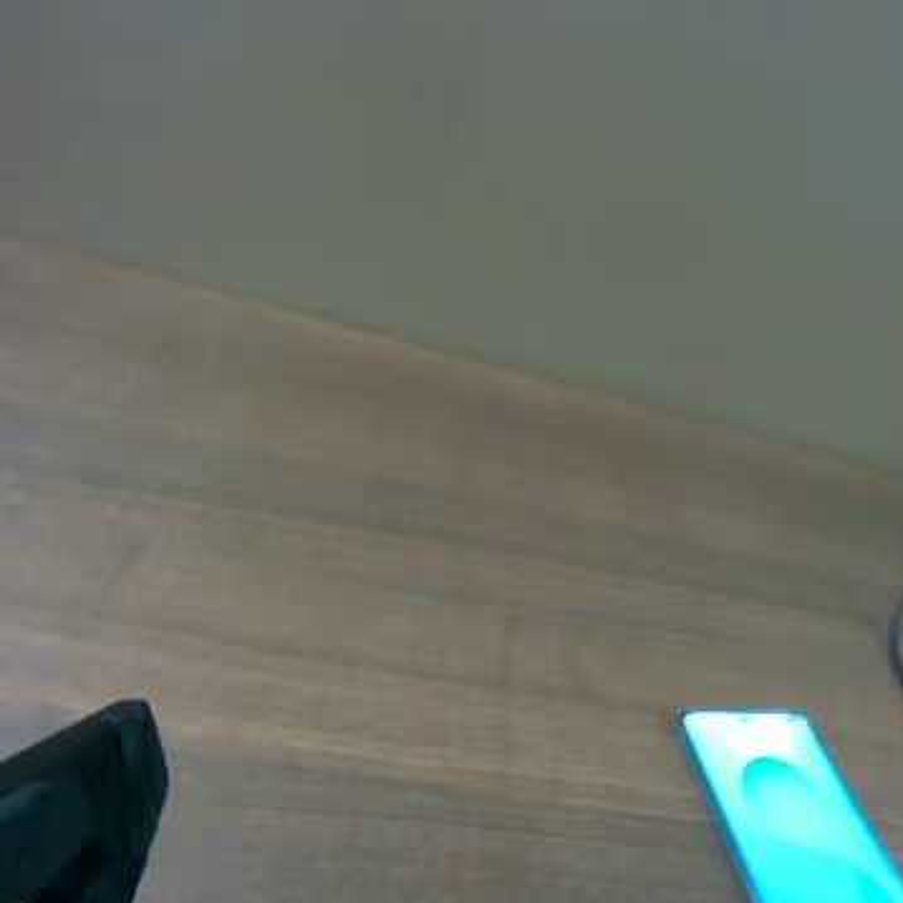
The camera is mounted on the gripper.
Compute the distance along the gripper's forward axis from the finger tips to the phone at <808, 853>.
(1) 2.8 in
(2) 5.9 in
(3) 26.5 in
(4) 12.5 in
(2) 5.9 in
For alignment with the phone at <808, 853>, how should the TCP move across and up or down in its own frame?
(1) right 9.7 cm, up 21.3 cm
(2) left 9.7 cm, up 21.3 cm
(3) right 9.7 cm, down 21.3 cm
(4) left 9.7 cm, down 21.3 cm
(3) right 9.7 cm, down 21.3 cm
